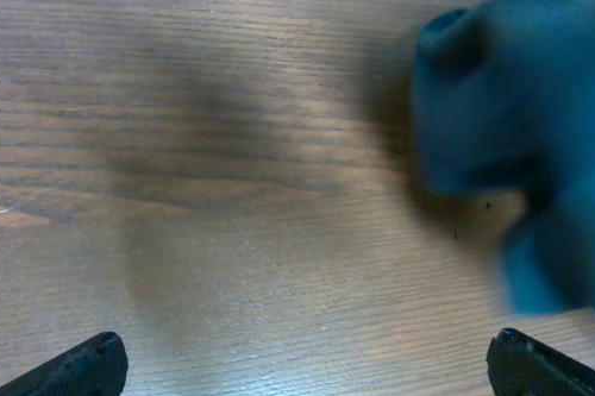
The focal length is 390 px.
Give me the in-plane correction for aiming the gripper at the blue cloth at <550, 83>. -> right by 4.3 inches / up by 1.9 inches
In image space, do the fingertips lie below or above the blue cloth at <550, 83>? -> below
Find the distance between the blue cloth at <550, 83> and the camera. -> 6.8 inches
